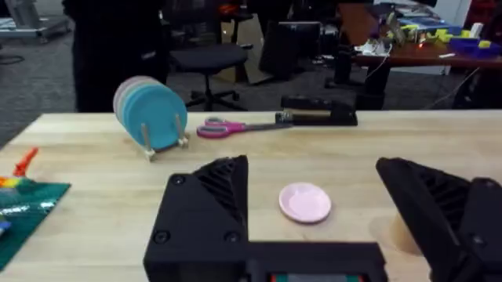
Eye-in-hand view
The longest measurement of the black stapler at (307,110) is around 16.2 cm.
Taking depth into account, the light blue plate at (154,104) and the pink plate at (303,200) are 31.5 cm apart.
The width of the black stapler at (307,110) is 6.0 cm.
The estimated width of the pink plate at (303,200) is 7.8 cm.
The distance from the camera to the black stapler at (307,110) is 62.9 cm.
